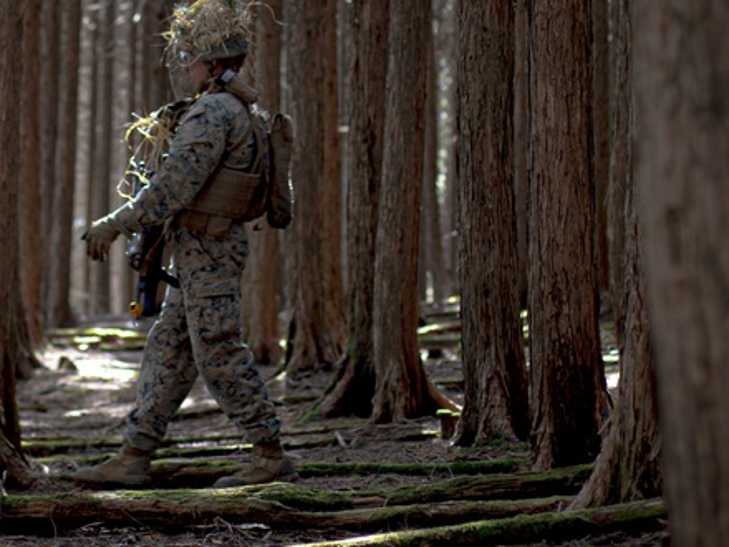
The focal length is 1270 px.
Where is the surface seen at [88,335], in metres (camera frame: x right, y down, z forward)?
(-3.99, 0.91, 18.16)

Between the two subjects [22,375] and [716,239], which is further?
[22,375]

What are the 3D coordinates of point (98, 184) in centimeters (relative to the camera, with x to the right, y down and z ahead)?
(-568, -189, 2673)

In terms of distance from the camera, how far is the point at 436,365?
41.0 feet

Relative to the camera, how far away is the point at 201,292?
6513 mm

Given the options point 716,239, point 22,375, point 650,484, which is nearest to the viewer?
point 716,239

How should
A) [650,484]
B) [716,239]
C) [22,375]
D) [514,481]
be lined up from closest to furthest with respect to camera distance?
[716,239], [650,484], [514,481], [22,375]

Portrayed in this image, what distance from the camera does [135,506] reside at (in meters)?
5.61

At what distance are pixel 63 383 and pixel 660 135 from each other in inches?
446

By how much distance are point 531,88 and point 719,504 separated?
4082 mm

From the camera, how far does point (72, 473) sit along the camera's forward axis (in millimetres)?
7001

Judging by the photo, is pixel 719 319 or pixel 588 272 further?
pixel 588 272

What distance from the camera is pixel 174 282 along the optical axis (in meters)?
6.66

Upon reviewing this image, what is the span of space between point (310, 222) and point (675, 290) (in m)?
9.88

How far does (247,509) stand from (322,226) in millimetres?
6898

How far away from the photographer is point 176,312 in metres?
6.65

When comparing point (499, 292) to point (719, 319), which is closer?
point (719, 319)

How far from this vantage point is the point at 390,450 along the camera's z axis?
780 cm

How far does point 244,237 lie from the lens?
6760mm

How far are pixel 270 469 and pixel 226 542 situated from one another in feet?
4.25

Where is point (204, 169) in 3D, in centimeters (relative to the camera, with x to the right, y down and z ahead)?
(-81, -53, 641)

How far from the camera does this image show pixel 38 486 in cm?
641

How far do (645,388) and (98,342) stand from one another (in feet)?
45.2
